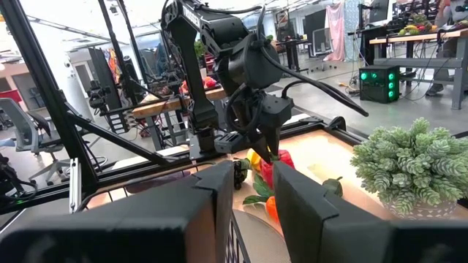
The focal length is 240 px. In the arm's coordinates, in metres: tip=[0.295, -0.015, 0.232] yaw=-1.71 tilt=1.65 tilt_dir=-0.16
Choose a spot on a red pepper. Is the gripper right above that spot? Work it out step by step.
Red pepper: at (264, 171)
Going straight down, the gripper lands: below the image
Error right in the image ~ 0.016 m
Error up in the image ~ 0.347 m
Image right, in the arm's axes = (cos(yaw), sin(yaw)) = (cos(-1.71), sin(-1.71)) = (-0.139, -0.990)
Image up, in the arm's axes = (-sin(yaw), cos(yaw)) = (0.990, -0.139)
Move = error right * image right + error up * image up = 0.016 * (-0.139, -0.990) + 0.347 * (0.990, -0.139) = (0.341, -0.064) m
Target = tip + move = (0.295, -0.015) + (0.341, -0.064) = (0.636, -0.079) m
Length of the move = sqrt(0.341**2 + (-0.064)**2) = 0.347 m
Lined up (within 0.02 m)? 0.347 >= 0.02, so no
